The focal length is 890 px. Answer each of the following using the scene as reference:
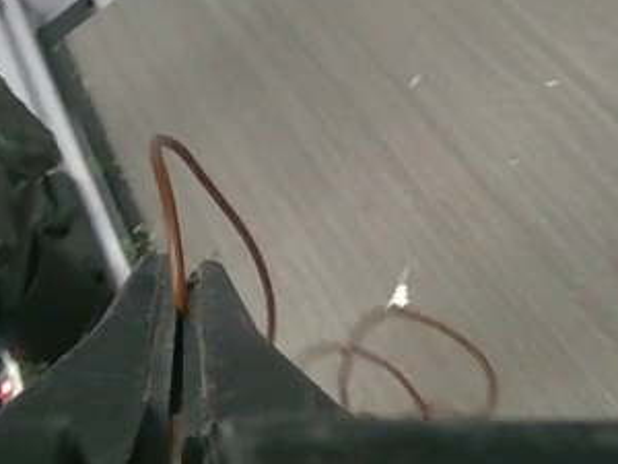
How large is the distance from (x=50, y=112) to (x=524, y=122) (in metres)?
0.313

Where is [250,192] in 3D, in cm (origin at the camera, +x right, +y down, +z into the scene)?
(-3.3, -2.2, 48.8)

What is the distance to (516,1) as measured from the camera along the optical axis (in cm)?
47.5

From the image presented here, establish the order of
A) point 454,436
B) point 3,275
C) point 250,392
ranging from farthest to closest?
point 3,275
point 250,392
point 454,436

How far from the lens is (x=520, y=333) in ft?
1.300

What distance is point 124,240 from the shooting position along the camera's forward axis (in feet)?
1.675

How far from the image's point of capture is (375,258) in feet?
1.442

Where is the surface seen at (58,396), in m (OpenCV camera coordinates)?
(-0.024, 0.016, 0.085)

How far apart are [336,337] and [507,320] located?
3.08 inches

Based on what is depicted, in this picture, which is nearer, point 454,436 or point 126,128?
point 454,436

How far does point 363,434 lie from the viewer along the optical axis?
35 mm

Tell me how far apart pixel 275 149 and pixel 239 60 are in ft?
0.245

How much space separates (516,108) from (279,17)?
166mm

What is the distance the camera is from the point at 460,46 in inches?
18.74

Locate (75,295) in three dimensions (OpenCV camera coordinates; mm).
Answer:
(-121, 33, 450)

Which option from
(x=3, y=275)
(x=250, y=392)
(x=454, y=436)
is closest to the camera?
(x=454, y=436)

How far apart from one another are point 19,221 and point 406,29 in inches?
9.28

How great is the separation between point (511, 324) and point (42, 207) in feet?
0.838

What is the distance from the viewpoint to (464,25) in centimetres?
48.1

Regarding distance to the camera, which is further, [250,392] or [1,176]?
[1,176]

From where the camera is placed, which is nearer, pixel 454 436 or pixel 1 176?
pixel 454 436

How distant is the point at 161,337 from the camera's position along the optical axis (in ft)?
0.339

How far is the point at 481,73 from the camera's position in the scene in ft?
1.520
